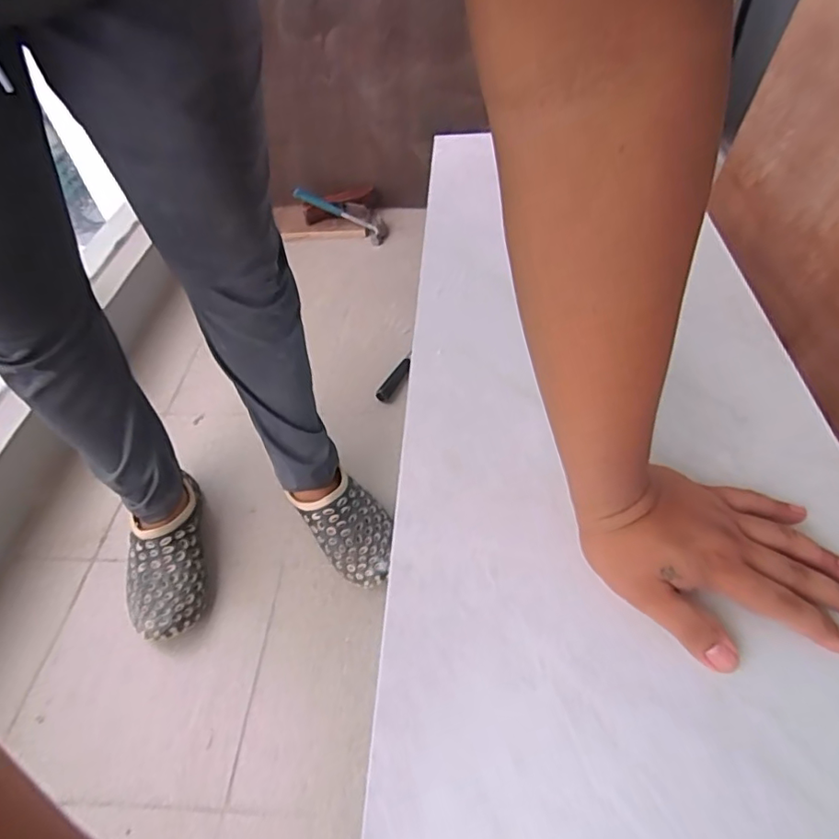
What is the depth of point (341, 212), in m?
1.403
